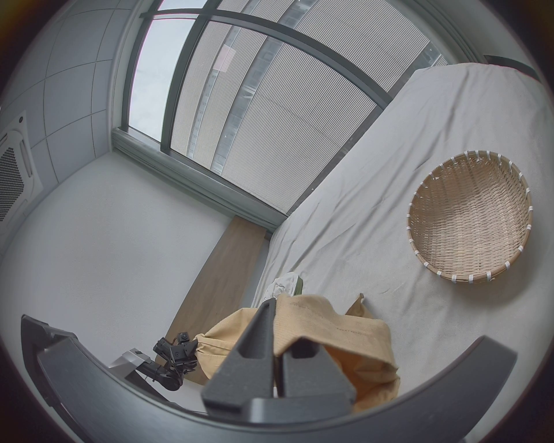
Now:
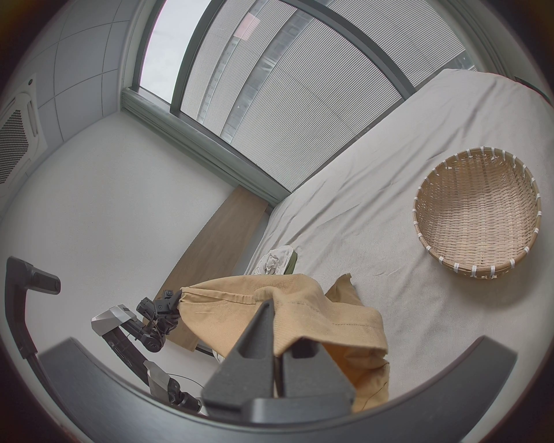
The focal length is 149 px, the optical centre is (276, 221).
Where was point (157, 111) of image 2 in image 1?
[148, 150]
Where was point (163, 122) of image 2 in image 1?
[155, 160]
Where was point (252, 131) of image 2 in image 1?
[242, 162]
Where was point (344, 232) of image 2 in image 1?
[345, 253]
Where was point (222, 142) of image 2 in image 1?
[213, 175]
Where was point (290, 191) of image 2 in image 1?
[286, 215]
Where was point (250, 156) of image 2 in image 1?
[243, 186]
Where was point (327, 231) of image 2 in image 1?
[328, 254]
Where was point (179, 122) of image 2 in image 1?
[170, 159]
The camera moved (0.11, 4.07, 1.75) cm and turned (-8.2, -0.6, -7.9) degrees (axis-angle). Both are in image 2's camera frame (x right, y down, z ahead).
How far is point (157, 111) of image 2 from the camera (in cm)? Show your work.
In image 1: (148, 150)
Lens distortion: too large to triangulate
Estimated depth ≈ 108.9 cm
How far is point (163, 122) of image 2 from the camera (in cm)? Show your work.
In image 1: (155, 160)
Lens distortion: too large to triangulate
Estimated depth ≈ 116.4 cm
